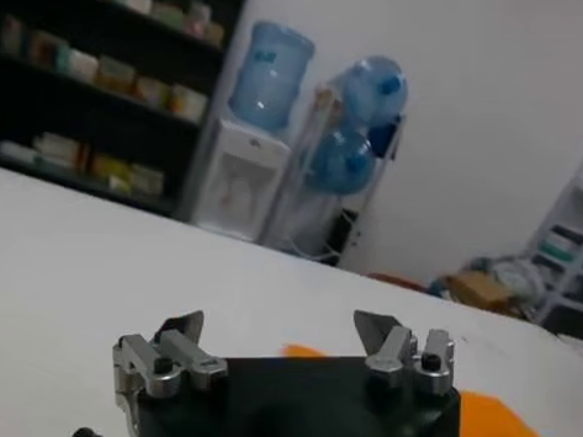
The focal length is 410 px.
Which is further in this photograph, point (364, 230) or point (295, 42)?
point (364, 230)

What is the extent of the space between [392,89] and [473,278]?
1.350 m

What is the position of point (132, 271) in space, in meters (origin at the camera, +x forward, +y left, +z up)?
(0.447, 0.180, -0.060)

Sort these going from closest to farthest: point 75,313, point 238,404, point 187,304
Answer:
point 238,404 → point 75,313 → point 187,304

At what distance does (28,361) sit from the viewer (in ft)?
0.906

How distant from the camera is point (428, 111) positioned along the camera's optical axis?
2.165m

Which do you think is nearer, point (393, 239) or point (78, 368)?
point (78, 368)

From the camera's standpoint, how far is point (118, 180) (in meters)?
1.675

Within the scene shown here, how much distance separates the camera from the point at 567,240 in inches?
95.28

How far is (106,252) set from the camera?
462 mm

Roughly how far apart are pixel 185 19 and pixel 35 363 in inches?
64.74

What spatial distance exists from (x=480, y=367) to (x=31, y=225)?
0.616m

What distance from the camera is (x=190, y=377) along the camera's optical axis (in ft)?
0.507

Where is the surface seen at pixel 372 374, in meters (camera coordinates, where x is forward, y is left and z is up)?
(0.162, -0.032, -0.062)

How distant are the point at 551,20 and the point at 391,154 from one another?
3.953 ft

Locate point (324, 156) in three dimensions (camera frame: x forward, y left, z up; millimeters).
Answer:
(1717, -137, 258)

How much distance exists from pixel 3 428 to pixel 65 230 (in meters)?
0.291

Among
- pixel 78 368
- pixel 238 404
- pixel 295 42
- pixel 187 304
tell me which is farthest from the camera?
pixel 295 42

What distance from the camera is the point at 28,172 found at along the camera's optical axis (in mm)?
1513

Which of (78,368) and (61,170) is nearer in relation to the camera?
(78,368)

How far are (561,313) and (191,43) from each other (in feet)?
8.049

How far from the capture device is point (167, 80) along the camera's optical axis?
180.9cm

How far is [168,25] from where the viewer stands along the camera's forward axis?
155.7 centimetres
